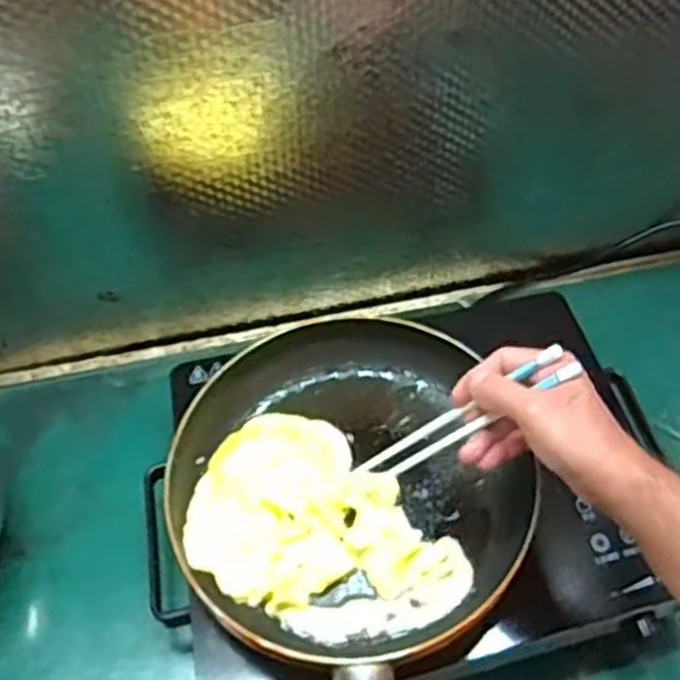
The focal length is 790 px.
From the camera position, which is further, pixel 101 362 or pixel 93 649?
pixel 101 362

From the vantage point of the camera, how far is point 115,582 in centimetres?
71.8

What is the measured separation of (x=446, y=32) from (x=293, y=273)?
1.011ft

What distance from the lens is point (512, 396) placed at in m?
0.517

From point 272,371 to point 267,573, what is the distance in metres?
0.181

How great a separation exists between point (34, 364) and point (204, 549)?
0.333 meters

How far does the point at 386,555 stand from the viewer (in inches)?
24.56

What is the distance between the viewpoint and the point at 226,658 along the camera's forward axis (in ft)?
2.000

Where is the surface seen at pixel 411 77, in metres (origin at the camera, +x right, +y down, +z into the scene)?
(0.062, -0.226, 0.658)

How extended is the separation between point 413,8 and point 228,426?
0.385 m

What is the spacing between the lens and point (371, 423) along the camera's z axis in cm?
71.0

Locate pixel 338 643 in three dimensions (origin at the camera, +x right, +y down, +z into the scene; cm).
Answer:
(0.2, 21.7, 59.9)

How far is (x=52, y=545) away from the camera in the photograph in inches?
29.17

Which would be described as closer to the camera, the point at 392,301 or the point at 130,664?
the point at 130,664

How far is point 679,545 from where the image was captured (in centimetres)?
44.6

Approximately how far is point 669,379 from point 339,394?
417 mm

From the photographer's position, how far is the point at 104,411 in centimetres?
80.6

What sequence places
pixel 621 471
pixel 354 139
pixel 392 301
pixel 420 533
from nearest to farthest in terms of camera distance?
pixel 621 471
pixel 420 533
pixel 354 139
pixel 392 301

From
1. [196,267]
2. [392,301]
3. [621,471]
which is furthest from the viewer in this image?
[392,301]

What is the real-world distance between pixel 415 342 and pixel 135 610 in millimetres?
320

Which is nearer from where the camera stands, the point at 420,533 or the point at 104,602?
the point at 420,533

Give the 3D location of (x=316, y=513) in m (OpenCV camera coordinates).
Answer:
(-0.016, 0.133, 0.634)

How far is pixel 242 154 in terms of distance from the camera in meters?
0.687
